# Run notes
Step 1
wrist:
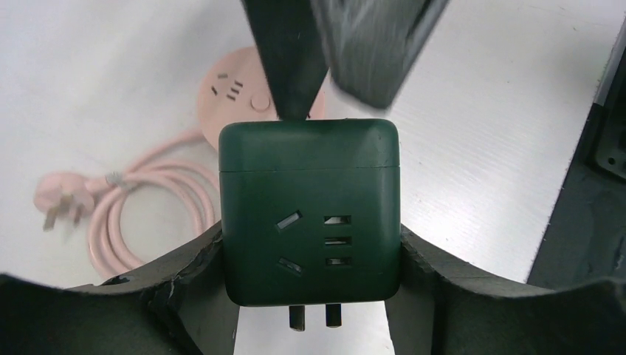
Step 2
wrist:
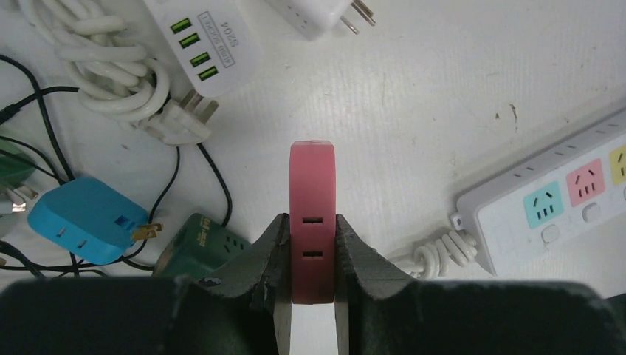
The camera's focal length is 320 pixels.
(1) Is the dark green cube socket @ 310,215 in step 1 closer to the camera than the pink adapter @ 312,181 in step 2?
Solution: yes
